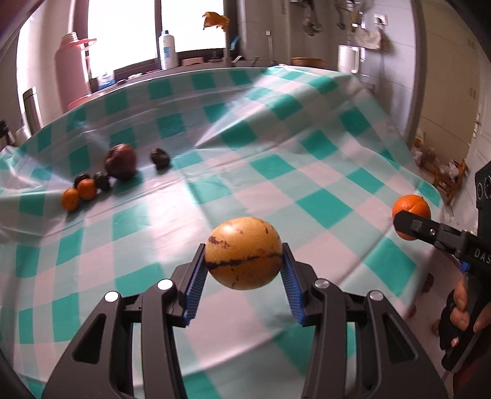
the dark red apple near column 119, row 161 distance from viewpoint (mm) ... 263
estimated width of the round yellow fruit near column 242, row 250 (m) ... 0.04
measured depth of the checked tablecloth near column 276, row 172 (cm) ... 28
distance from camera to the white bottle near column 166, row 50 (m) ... 0.71
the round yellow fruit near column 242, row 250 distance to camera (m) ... 0.09
